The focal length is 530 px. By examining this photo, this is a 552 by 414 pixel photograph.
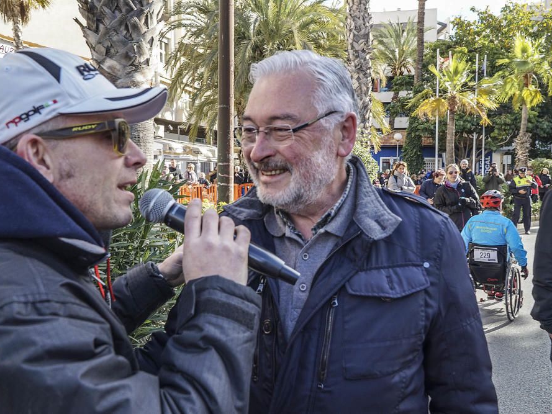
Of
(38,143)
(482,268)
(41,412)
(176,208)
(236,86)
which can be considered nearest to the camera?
(41,412)

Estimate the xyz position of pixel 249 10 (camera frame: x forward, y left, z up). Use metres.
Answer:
(19.62, 0.98, 7.23)

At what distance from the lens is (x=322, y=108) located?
2.05m

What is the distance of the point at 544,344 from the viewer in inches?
248

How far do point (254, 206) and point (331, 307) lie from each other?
0.59 m

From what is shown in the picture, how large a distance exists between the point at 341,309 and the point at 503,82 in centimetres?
3481

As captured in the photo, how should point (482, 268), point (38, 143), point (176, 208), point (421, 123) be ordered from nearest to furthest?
point (38, 143) → point (176, 208) → point (482, 268) → point (421, 123)

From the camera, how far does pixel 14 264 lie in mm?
1118

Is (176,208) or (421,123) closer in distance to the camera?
(176,208)

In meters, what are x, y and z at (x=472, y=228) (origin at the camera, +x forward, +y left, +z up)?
(7.49, -2.75, -0.31)

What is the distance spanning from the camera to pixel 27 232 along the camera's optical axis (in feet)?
3.79

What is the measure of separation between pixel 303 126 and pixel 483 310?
6840 millimetres

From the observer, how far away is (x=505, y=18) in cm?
3663

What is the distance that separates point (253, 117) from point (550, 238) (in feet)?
7.15

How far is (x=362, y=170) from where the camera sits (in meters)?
2.22

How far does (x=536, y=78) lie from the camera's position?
31970 millimetres

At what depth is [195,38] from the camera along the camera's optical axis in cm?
1925

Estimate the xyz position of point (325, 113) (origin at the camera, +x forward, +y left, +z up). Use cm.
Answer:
(206, -19, 36)

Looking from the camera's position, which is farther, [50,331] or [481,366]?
[481,366]

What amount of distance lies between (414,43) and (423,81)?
602cm

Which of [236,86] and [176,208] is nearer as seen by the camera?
[176,208]

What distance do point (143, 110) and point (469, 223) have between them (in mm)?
6744

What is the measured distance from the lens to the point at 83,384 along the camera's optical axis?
106 cm
